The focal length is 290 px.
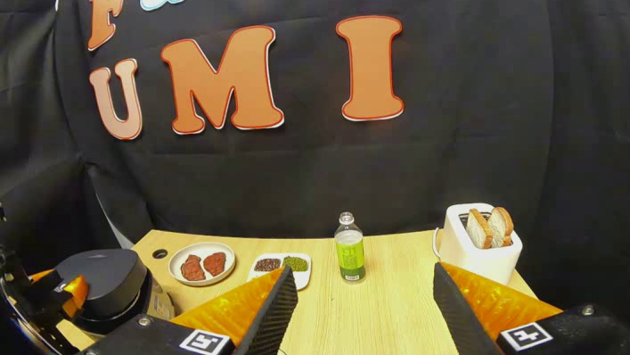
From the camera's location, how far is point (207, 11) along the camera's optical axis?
0.659 metres

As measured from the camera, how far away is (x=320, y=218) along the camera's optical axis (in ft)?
2.952

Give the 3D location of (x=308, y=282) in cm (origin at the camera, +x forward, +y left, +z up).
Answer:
(66.3, 2.3, -29.5)

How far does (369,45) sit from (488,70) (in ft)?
1.161

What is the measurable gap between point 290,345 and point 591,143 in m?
0.930

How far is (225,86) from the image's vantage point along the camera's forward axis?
2.457 feet

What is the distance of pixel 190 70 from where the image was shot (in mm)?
736

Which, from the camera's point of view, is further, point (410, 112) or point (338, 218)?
point (338, 218)

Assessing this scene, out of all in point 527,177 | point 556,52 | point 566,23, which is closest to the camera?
point 566,23

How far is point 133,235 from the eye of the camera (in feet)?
3.711

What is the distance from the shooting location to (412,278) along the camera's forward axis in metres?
0.607

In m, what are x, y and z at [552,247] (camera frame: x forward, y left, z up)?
(0.686, -0.774, -0.307)

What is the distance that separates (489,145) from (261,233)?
2.643 feet

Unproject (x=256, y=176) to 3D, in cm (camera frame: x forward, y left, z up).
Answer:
(86.4, 18.2, 0.2)

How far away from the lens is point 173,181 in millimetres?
917

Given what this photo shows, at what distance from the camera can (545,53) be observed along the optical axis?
56.9 cm

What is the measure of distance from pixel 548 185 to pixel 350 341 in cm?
80.0

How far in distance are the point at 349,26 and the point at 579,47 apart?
0.682 metres

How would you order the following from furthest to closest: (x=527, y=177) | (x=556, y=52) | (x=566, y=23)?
(x=527, y=177) > (x=556, y=52) > (x=566, y=23)

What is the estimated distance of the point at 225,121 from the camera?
0.802 m

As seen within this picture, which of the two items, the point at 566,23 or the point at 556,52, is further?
the point at 556,52

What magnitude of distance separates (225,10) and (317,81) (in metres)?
0.375

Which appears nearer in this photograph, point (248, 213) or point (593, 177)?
point (593, 177)
